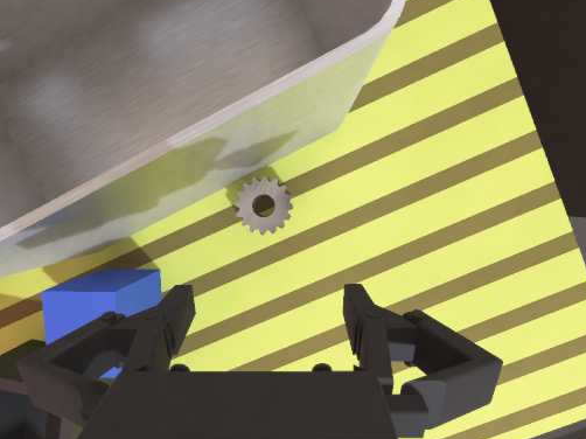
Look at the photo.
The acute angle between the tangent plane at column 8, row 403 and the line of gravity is 0 degrees.
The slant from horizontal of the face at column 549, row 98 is 90 degrees.
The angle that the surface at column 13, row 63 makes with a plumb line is 0 degrees.
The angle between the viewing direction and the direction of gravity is 4 degrees.
